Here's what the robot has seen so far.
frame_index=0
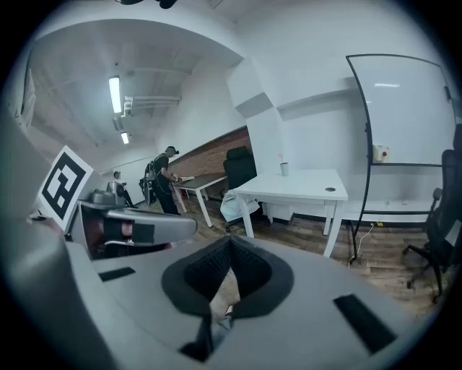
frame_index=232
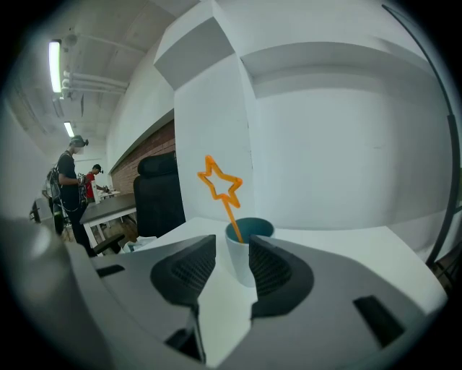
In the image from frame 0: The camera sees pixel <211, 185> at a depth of two hundred sixty-two centimetres.
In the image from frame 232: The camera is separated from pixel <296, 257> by six centimetres.
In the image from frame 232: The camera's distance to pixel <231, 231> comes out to eighteen centimetres.
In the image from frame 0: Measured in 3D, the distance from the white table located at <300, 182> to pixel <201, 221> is one hundred eighty-one centimetres.
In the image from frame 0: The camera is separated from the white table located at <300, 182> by seventy-three centimetres.
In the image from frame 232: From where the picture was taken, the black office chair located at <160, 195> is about sixty-five centimetres away.
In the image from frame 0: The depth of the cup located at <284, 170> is ninety-three centimetres.
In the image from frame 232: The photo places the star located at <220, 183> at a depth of forty-two centimetres.
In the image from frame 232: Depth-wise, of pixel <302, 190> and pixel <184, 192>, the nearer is pixel <302, 190>.
